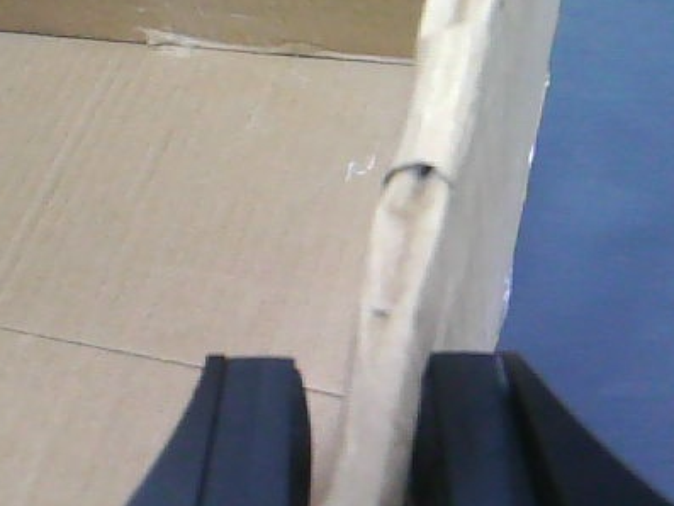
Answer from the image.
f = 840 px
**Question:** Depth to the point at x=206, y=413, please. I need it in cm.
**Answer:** about 9.7 cm

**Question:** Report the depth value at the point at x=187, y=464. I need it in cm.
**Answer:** about 8.9 cm

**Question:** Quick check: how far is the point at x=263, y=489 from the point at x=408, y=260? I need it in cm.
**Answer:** about 3.1 cm

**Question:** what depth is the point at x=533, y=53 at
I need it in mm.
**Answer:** about 182 mm

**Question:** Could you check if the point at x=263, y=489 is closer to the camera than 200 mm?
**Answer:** yes

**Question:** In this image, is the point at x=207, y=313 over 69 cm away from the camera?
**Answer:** no

